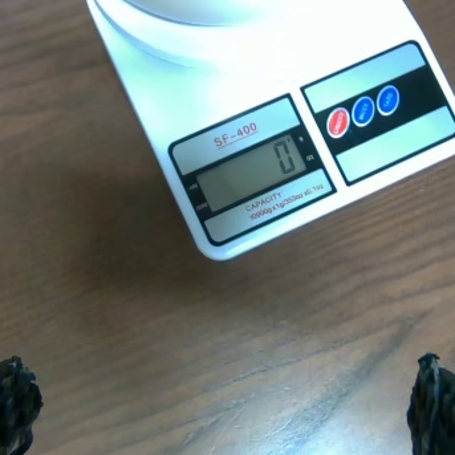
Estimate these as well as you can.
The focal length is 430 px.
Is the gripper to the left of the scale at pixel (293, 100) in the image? Yes.
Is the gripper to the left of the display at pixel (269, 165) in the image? Yes.
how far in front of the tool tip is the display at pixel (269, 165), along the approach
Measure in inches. 5.4 inches.
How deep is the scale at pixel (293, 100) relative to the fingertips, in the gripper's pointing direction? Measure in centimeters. 15.4 centimeters.
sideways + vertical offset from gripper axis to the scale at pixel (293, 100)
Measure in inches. Right: 1.3 inches, then up: 1.6 inches.
